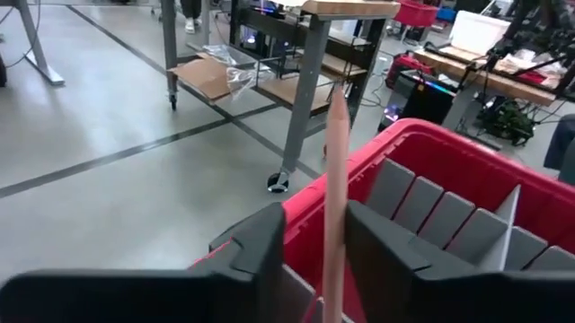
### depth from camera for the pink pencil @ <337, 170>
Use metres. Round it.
0.1

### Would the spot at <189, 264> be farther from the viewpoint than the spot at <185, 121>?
No.

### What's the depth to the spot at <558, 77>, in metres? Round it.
1.5

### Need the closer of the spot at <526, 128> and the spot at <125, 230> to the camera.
spot at <125, 230>

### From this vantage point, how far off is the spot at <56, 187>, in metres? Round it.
1.5

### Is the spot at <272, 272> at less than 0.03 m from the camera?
No.

